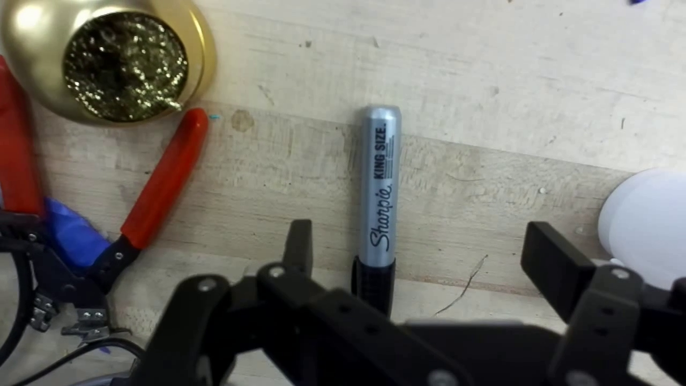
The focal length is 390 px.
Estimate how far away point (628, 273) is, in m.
0.115
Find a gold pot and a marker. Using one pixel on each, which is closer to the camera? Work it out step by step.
Gold pot: at (44, 24), depth ≈ 13.5 cm
Marker: at (375, 260), depth ≈ 22.4 cm
Compare the depths: 13.5 < 22.4
Closer to the camera: gold pot
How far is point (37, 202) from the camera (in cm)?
21.3
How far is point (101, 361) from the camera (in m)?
0.264
